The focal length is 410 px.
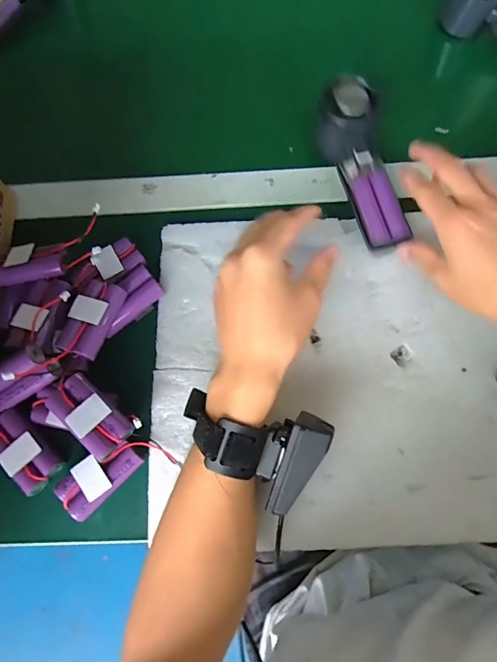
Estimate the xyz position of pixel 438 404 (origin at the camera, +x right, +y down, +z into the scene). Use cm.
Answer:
(15.6, 6.0, 33.7)

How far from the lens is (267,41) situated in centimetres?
59.1

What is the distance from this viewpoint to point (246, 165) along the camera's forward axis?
0.649 m

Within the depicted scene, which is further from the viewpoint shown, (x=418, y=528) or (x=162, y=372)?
(x=162, y=372)

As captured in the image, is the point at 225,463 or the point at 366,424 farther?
the point at 366,424

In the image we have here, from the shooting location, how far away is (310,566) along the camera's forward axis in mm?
460

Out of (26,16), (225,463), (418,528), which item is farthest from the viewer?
(26,16)

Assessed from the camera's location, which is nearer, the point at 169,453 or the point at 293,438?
the point at 293,438

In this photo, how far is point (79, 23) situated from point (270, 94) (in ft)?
0.897

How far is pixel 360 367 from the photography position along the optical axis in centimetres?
35.0

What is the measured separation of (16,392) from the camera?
33.4cm

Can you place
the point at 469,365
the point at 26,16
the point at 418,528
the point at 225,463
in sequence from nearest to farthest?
the point at 225,463
the point at 418,528
the point at 469,365
the point at 26,16

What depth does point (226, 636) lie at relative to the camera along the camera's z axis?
28.5cm

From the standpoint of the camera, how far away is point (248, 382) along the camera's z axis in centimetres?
26.8

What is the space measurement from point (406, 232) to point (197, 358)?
0.213m

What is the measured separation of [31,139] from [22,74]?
3.05 inches

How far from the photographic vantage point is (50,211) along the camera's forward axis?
16.55 inches

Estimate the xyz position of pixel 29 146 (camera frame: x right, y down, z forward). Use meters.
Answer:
(-0.289, -0.243, 0.542)

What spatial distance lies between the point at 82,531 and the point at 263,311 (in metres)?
0.233

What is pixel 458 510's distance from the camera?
308mm

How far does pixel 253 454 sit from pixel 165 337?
0.143m

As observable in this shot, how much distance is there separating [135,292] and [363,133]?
0.837 ft

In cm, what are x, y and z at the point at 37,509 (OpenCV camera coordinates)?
(-17.2, 14.6, 33.5)
